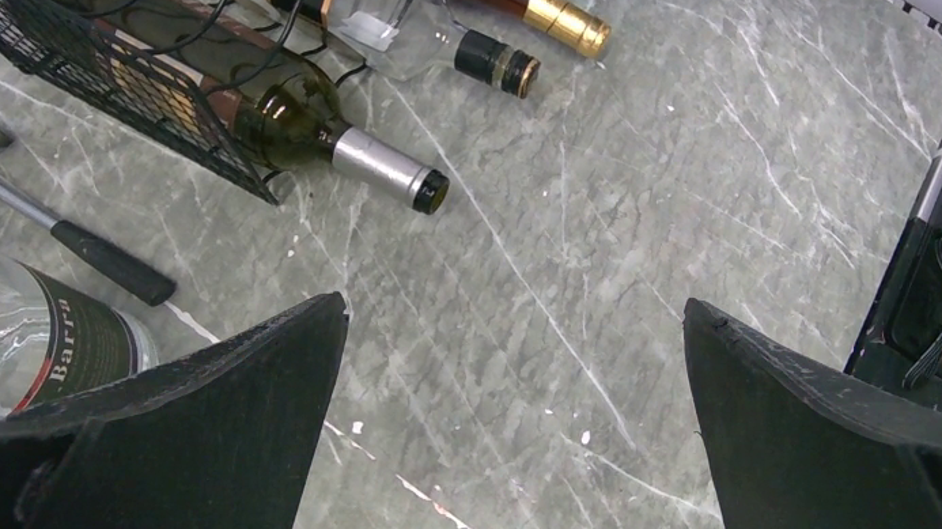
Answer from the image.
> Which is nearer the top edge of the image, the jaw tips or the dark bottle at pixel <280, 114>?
the dark bottle at pixel <280, 114>
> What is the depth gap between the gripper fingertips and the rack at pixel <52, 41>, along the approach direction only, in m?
0.234 m
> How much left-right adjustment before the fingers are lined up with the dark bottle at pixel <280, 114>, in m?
left: 0.149 m
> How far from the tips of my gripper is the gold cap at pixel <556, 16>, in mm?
340 mm
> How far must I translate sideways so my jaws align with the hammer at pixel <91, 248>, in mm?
left: 268 mm
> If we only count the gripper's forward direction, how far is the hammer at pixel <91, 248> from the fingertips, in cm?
13.8 cm
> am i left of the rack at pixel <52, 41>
no
